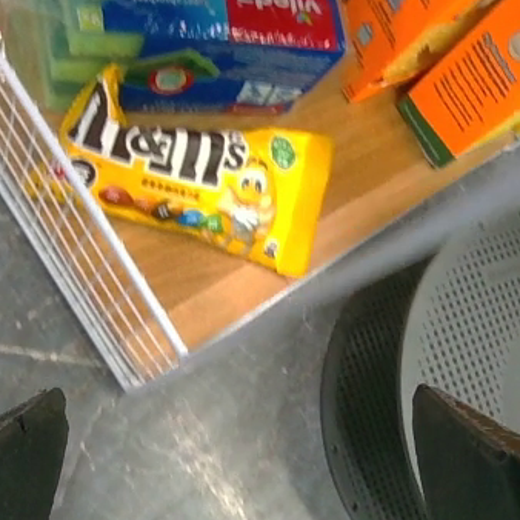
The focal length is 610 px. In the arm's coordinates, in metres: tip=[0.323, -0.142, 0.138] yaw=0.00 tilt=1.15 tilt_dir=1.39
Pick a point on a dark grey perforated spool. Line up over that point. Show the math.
Dark grey perforated spool: pixel (362, 431)
Going straight down, the gripper lands at: (134, 441)
Error right in the picture ≈ 0.119 m
Error up in the picture ≈ 0.007 m
Picture right, in the arm's axes = (cos(yaw), sin(yaw)) = (cos(0.00), sin(0.00)) = (1.000, 0.000)
Picture up, in the arm's axes = (-sin(yaw), cos(yaw)) = (0.000, 1.000)
Move = error right × picture right + error up × picture up = 0.119 × (1.000, 0.000) + 0.007 × (0.000, 1.000) = (0.119, 0.007) m
New position = tip + move = (0.323, -0.142) + (0.119, 0.007) = (0.442, -0.135) m
Length of the move = √(0.119² + 0.007²) = 0.119 m
Lined up already (within 0.02 m)? 0.119 ≥ 0.02, so no
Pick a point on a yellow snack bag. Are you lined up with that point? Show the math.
Yellow snack bag: pixel (242, 190)
Going straight down, the gripper lands at: (134, 441)
Error right in the picture ≈ 0.035 m
Error up in the picture ≈ 0.106 m
Picture right, in the arm's axes = (cos(yaw), sin(yaw)) = (cos(0.00), sin(0.00)) = (1.000, 0.000)
Picture up, in the arm's axes = (-sin(yaw), cos(yaw)) = (0.000, 1.000)
Move = error right × picture right + error up × picture up = 0.035 × (1.000, 0.000) + 0.106 × (0.000, 1.000) = (0.035, 0.106) m
New position = tip + move = (0.323, -0.142) + (0.035, 0.106) = (0.358, -0.036) m
Length of the move = √(0.035² + 0.106²) = 0.112 m
Lined up (within 0.02 m)? 0.112 ≥ 0.02, so no
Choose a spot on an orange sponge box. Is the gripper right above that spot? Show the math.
Orange sponge box: pixel (413, 5)
Going straight down, the gripper lands at: (134, 441)
Error right in the picture ≈ 0.109 m
Error up in the picture ≈ 0.200 m
Picture right, in the arm's axes = (cos(yaw), sin(yaw)) = (cos(0.00), sin(0.00)) = (1.000, 0.000)
Picture up, in the arm's axes = (-sin(yaw), cos(yaw)) = (0.000, 1.000)
Move = error right × picture right + error up × picture up = 0.109 × (1.000, 0.000) + 0.200 × (0.000, 1.000) = (0.109, 0.200) m
New position = tip + move = (0.323, -0.142) + (0.109, 0.200) = (0.432, 0.058) m
Length of the move = √(0.109² + 0.200²) = 0.228 m
Lined up (within 0.02 m)? 0.228 ≥ 0.02, so no
